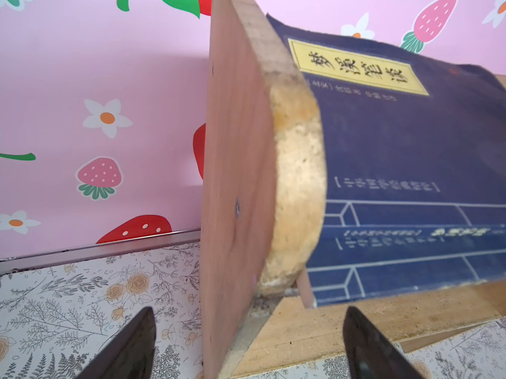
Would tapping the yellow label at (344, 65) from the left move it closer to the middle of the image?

no

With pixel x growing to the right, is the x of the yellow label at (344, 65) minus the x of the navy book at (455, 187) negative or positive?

negative

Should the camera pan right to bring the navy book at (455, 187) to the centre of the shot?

yes

